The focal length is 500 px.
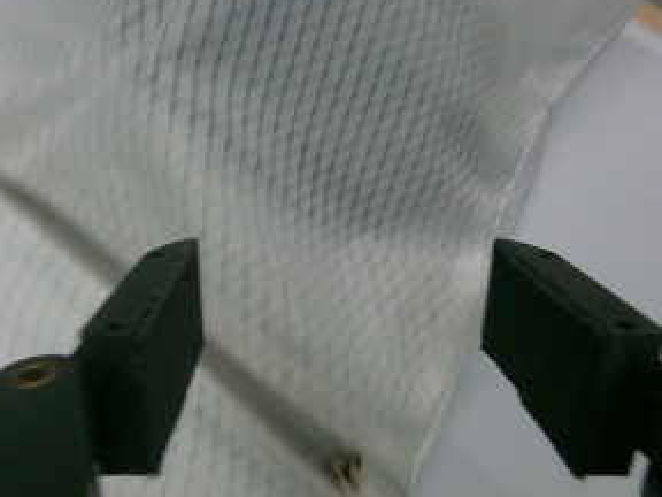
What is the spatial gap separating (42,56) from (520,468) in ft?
0.833

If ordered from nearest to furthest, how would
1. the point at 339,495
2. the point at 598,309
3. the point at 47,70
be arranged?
the point at 598,309 → the point at 339,495 → the point at 47,70

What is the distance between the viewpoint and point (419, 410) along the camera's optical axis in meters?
0.185

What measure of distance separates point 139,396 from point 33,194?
164 mm

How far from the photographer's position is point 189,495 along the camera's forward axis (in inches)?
6.31

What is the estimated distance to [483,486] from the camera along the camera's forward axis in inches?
7.09

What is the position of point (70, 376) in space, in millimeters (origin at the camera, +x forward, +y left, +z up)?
(62, 34, -16)

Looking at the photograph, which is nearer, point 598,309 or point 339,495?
point 598,309

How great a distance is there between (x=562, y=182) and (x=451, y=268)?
0.334 ft

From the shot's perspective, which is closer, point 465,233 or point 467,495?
point 467,495

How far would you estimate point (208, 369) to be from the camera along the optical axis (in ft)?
0.585

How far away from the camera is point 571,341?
7.7 centimetres

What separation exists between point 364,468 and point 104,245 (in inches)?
5.02

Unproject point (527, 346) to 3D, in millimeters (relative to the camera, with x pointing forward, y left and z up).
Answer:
(88, -34, -17)

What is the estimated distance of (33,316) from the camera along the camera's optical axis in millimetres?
176

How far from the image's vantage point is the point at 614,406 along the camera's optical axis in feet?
0.237

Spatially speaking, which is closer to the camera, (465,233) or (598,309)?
(598,309)

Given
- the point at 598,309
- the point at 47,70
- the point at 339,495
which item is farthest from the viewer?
the point at 47,70

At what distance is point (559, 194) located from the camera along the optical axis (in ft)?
0.867

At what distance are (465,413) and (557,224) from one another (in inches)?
4.48

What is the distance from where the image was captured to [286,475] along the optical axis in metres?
0.170

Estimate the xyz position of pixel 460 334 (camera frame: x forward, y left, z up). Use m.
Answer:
(0.202, -0.051, -0.034)

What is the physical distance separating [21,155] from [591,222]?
268 millimetres
